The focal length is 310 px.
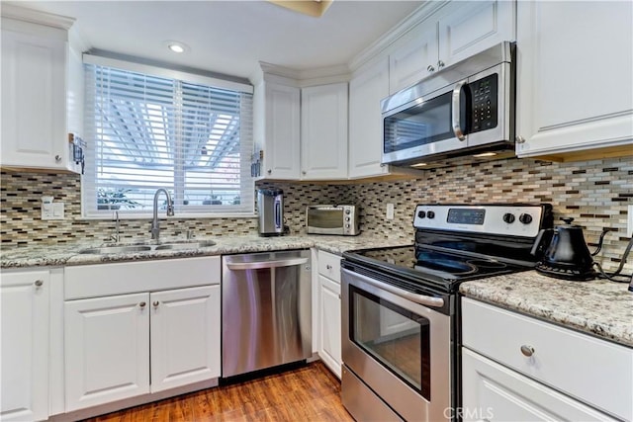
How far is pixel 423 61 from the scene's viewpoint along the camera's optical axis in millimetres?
1682

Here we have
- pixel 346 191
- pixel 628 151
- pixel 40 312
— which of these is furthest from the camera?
pixel 346 191

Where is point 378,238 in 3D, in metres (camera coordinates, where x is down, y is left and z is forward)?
(0.21, -0.46, 2.30)

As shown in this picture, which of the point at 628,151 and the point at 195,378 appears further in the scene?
the point at 195,378

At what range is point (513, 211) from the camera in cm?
142

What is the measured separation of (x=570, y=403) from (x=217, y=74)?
2.78 metres

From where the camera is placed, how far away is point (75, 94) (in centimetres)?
196

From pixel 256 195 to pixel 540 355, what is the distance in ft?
7.11

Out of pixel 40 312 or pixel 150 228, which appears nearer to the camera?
pixel 40 312

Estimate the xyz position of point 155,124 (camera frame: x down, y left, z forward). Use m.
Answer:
(-0.67, 1.24, 2.36)

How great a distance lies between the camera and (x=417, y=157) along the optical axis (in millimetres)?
1650

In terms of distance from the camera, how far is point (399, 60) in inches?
73.2

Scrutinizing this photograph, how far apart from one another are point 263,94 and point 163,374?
1990mm

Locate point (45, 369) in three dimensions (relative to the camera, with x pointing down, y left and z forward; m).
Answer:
(0.78, 1.34, 1.52)

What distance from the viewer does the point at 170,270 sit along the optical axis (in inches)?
68.4

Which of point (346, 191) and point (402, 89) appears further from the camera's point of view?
point (346, 191)

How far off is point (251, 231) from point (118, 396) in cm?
135

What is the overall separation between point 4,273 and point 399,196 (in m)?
2.28

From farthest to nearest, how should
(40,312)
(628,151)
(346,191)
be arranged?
(346,191) → (40,312) → (628,151)

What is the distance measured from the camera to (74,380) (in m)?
1.57

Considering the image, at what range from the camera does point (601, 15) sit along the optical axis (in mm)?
992

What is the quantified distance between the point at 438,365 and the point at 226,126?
2304mm

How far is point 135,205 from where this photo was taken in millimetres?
2285
